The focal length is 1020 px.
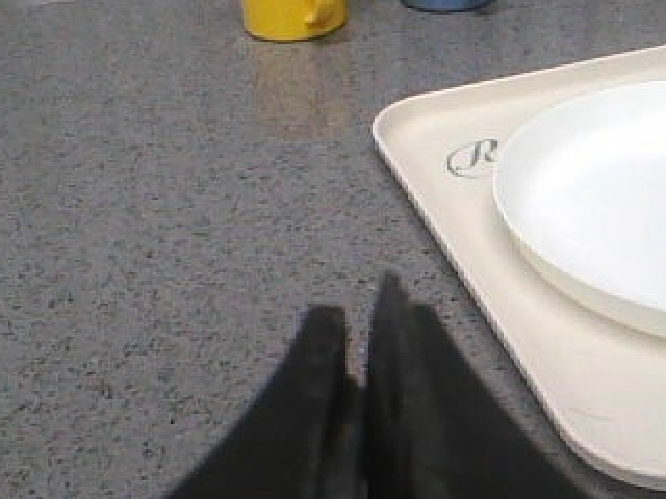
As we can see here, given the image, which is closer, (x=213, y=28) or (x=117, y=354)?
(x=117, y=354)

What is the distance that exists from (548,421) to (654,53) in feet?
0.912

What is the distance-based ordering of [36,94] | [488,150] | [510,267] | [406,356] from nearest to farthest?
[406,356]
[510,267]
[488,150]
[36,94]

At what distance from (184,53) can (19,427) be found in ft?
1.063

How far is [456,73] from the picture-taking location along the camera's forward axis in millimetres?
566

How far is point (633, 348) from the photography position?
1.163ft

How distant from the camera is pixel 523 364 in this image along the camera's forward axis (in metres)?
0.339

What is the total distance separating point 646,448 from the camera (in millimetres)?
317

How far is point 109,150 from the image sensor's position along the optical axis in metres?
0.522

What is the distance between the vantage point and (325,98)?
55.2cm

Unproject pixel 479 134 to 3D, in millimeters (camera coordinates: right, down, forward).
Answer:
(72, -57, 496)

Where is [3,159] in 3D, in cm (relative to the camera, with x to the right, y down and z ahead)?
(-16.8, -4.7, 52.7)

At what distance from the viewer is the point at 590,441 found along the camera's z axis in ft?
1.013

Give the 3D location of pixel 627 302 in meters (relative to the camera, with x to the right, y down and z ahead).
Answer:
(0.101, 0.018, 0.350)

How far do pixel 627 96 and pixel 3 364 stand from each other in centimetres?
30.0

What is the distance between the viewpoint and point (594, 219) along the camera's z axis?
0.420 metres

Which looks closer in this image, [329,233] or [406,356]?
[406,356]

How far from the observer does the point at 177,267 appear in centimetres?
42.7

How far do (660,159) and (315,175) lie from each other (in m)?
0.159

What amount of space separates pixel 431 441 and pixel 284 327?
0.300m

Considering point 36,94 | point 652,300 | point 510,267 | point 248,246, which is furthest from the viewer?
point 36,94
